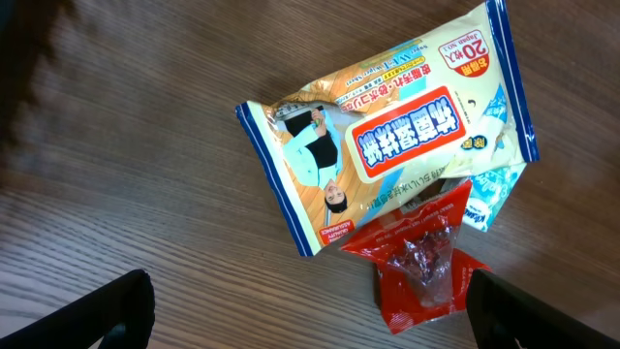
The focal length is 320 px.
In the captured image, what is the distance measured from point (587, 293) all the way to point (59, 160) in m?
0.554

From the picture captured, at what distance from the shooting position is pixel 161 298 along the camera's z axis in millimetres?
285

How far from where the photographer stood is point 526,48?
0.928ft

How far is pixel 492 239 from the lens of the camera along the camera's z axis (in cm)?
32.5

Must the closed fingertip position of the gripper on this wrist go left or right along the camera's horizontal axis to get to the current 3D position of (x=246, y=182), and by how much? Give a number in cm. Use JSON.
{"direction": "left", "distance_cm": 5.4}

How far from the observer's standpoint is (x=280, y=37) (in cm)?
25.0

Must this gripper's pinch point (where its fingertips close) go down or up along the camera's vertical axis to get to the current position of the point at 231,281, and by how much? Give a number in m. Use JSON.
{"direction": "down", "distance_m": 0.065}

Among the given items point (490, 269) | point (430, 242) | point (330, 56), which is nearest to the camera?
point (430, 242)

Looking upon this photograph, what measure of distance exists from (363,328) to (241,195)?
0.190m

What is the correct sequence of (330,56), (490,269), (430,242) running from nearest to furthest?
(430,242) → (330,56) → (490,269)

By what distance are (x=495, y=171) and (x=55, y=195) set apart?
37.0 cm

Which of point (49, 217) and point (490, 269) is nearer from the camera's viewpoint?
point (49, 217)

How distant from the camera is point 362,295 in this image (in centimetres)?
31.6

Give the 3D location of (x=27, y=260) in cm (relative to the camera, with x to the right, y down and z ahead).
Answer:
(-23.7, 7.1, 26.0)

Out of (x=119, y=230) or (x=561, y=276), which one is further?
(x=561, y=276)

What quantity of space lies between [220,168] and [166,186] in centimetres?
4.8

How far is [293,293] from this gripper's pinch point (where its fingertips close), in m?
0.224

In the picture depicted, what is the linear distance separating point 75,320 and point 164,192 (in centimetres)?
21.2

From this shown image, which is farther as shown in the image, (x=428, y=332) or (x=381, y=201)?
(x=428, y=332)

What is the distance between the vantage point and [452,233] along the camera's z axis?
0.239 meters

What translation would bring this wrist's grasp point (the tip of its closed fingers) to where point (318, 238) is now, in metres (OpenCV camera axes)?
(0.007, 0.018, 0.162)

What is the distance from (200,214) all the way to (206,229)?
0.048 feet

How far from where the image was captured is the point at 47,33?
0.226m

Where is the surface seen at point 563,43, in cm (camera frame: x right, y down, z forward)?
(23.3, -12.2, 28.7)

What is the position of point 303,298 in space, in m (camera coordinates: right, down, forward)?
(-0.007, 0.120, 0.307)

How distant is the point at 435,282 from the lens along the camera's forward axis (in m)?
0.251

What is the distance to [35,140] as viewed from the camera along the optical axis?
0.240 meters
